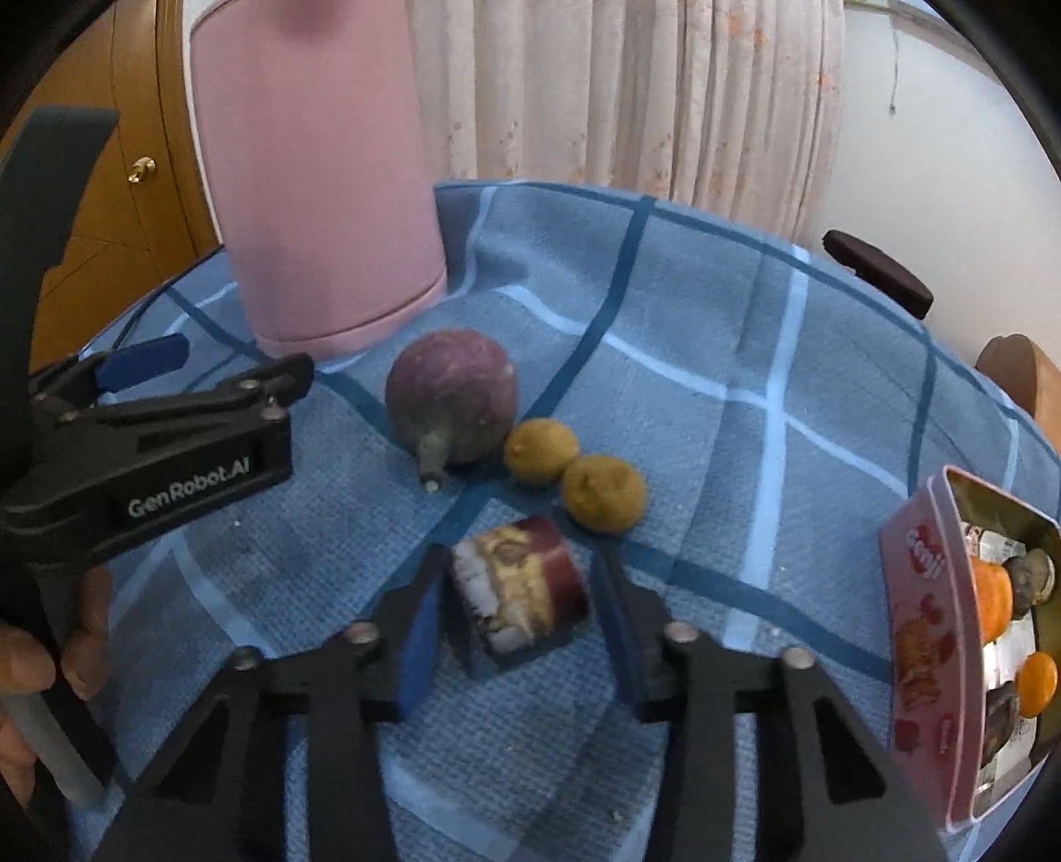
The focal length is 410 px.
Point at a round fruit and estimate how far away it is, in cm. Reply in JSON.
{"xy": [539, 447], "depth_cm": 14.2}
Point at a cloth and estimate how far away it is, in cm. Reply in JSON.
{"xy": [782, 405], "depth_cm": 18.0}
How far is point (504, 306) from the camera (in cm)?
21.0
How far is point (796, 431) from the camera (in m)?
0.167
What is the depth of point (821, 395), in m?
0.177
